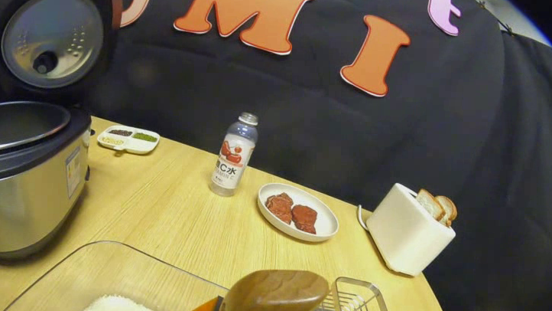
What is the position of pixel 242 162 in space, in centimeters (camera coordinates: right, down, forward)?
(-6.6, 1.4, 49.2)

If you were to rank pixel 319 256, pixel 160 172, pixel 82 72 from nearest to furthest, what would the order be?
pixel 82 72 < pixel 319 256 < pixel 160 172

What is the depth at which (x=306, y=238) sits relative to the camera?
1.491ft

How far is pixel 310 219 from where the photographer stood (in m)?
0.531

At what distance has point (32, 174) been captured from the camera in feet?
0.476

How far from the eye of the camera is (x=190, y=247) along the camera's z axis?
1.073ft

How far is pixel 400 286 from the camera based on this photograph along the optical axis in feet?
1.359

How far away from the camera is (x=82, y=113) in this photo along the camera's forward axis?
268 mm

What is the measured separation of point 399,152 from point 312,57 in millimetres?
429

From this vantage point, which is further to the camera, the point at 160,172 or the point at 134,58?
the point at 134,58

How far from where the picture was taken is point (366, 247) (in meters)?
0.532

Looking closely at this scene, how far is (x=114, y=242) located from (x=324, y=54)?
0.703 meters

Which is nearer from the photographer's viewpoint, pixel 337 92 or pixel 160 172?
pixel 160 172

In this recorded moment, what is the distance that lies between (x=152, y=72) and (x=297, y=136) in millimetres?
495

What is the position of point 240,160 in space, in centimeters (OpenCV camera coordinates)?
(-7.0, 1.1, 48.8)

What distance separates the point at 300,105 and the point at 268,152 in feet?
0.623

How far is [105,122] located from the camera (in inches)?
26.62
